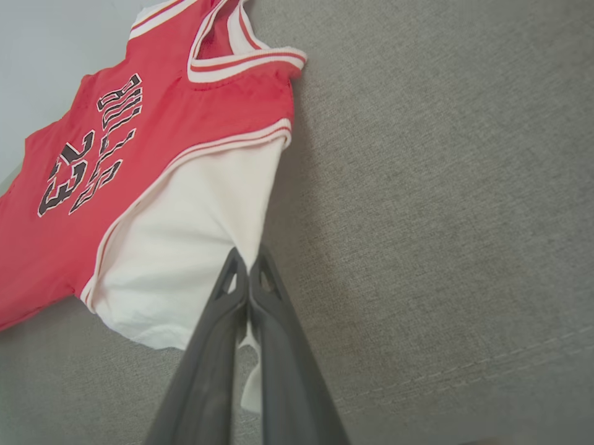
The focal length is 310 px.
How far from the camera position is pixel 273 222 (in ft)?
0.554

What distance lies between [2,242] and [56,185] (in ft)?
0.320

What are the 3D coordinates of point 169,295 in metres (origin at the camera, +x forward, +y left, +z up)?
(0.146, 0.065, -0.037)

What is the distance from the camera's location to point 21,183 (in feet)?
1.093

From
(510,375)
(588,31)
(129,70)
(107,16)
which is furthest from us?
(107,16)

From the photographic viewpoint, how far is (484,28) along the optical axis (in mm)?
164

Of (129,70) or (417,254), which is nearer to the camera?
(417,254)

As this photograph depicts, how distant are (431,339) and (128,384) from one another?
0.578ft

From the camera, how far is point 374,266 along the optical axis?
0.144 m

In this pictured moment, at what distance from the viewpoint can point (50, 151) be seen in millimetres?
331

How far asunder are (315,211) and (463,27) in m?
0.119

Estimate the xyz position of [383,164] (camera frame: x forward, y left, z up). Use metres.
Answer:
(0.158, -0.042, 0.028)

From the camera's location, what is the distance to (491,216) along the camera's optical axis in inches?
5.27

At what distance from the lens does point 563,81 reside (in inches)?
5.51

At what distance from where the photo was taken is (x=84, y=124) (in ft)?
1.035

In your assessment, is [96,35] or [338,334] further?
[96,35]

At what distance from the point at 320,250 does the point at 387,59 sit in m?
0.112

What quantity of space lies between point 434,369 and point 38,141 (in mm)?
499

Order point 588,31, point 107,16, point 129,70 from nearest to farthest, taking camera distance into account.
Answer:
point 588,31 → point 129,70 → point 107,16

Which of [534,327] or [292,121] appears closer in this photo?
[534,327]

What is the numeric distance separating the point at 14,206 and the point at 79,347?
9.23 inches

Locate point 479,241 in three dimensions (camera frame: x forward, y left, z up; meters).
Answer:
(0.132, -0.074, -0.008)

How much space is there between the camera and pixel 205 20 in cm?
26.1
